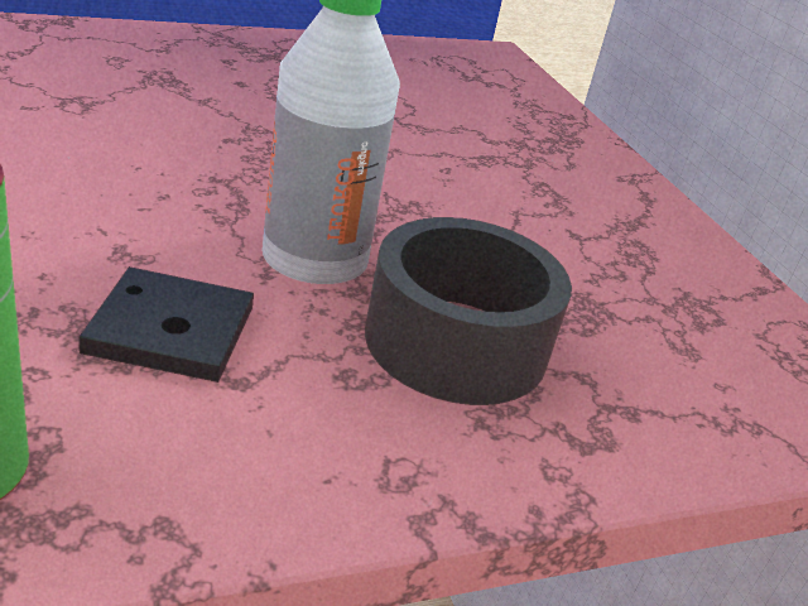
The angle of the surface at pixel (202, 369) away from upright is 1°.
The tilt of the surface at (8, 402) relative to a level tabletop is 90°.
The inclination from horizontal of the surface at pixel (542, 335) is 90°.
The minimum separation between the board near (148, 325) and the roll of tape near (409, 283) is 6 cm.
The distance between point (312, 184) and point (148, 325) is 11 cm.
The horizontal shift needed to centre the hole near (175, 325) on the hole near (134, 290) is 3 cm.
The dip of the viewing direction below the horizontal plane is 34°.
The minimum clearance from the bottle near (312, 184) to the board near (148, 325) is 4 cm.
